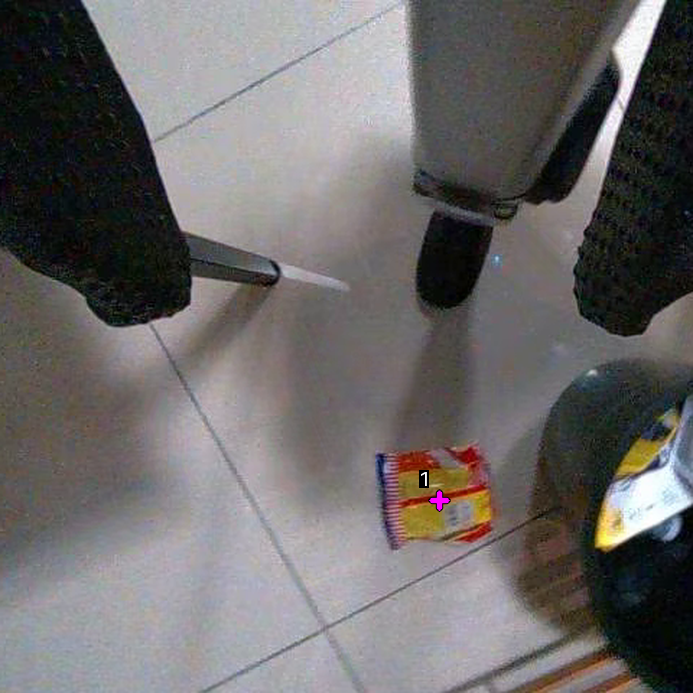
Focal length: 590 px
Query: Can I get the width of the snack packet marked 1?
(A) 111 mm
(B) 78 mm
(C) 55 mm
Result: A
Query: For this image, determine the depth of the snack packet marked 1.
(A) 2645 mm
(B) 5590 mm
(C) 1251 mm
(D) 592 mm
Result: D
